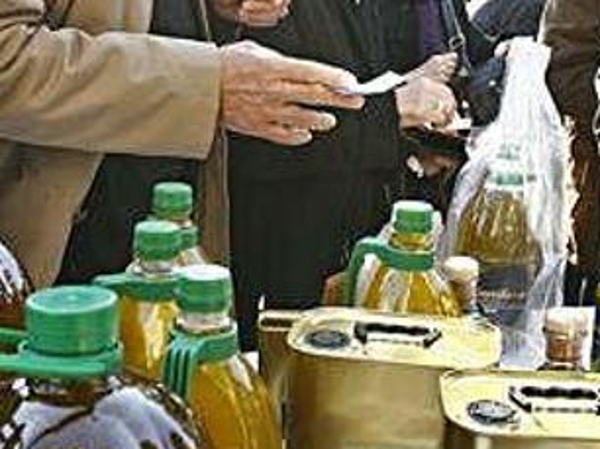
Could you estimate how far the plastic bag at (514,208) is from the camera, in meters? The plastic bag at (514,208) sits about 1.77 meters away.
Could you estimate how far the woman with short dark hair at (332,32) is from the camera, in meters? The woman with short dark hair at (332,32) sits about 2.22 meters away.
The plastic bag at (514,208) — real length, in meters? 0.39 meters or so.
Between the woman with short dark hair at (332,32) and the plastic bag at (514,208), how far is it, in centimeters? Around 56 centimeters, point to point.
